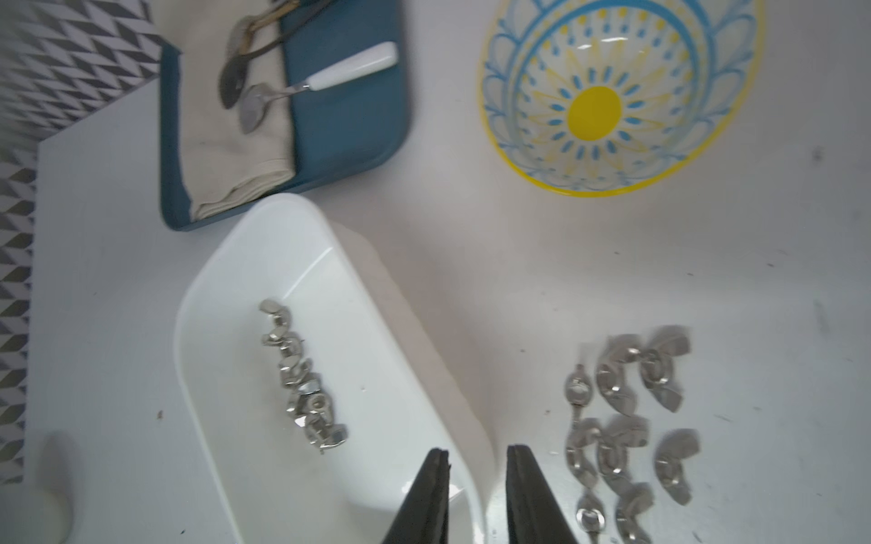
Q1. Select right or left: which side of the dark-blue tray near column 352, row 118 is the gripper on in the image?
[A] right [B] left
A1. [A]

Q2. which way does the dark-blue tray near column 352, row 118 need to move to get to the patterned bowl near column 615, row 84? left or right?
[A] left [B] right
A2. [B]

